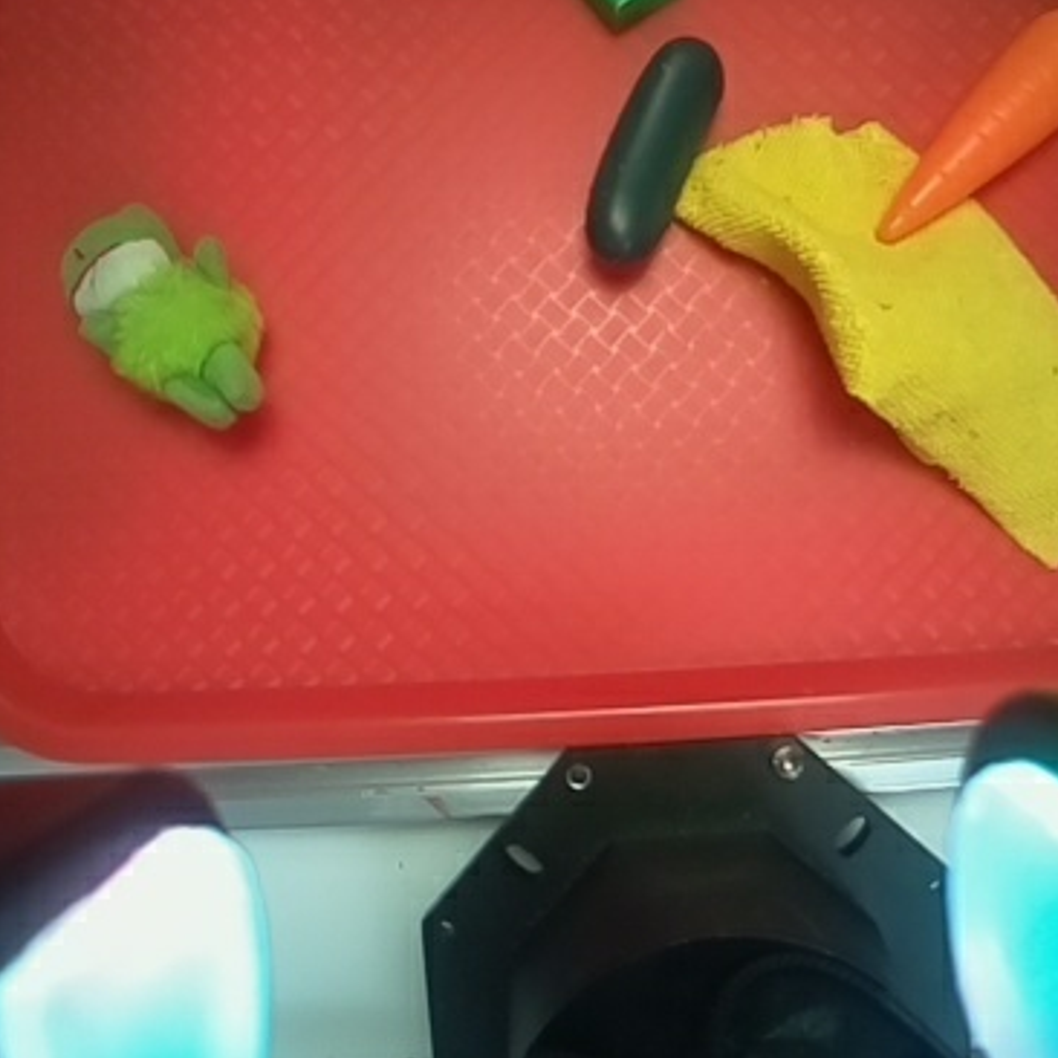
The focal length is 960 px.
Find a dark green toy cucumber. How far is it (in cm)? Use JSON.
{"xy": [654, 148], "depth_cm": 27.6}
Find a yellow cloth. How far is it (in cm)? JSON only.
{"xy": [952, 336], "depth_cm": 26.0}
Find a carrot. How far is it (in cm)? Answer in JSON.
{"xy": [1013, 99], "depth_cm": 27.8}
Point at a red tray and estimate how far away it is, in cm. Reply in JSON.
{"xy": [4, 628], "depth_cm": 28.6}
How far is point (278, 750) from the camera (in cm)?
27.7
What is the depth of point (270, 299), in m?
0.29
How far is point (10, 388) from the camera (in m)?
0.29
